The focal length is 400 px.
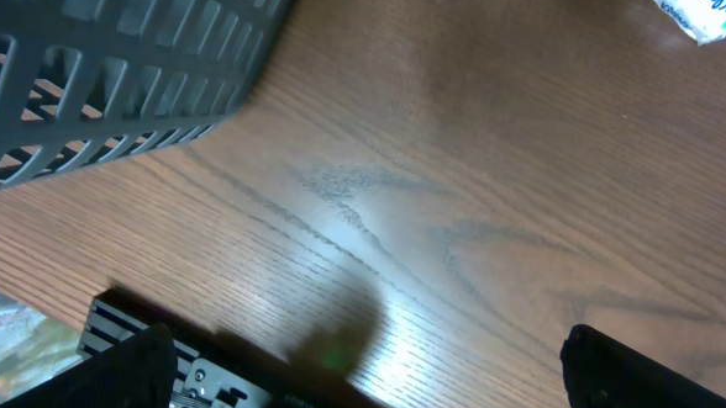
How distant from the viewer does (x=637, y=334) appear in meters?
0.299

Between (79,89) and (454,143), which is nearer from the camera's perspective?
(79,89)

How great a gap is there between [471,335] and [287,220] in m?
0.174

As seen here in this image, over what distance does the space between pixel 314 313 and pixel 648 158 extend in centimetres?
27.6

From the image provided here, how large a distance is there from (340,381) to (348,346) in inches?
1.33

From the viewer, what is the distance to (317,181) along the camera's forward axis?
0.313m

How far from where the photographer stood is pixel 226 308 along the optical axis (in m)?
0.343

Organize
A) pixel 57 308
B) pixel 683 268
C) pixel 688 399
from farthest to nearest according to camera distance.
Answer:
pixel 57 308 → pixel 683 268 → pixel 688 399

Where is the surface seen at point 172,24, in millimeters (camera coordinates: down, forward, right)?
(-77, 171, -81)

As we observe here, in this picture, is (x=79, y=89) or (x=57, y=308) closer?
(x=79, y=89)

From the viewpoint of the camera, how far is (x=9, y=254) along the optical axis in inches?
14.29

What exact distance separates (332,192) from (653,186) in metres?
0.232

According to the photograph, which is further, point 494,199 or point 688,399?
point 494,199

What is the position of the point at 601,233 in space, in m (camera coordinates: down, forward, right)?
(0.022, 0.291, 0.175)

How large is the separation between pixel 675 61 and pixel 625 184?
87 mm

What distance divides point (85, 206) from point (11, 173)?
0.769 feet

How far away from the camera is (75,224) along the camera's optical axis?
1.143 feet

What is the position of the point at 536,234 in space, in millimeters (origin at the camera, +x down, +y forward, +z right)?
(23, 297, 129)

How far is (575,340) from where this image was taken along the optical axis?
0.282 ft

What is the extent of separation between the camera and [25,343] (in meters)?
0.386

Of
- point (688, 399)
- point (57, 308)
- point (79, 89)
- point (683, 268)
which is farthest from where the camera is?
point (57, 308)

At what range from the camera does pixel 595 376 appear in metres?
0.077

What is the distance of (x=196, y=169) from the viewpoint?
1.065 feet
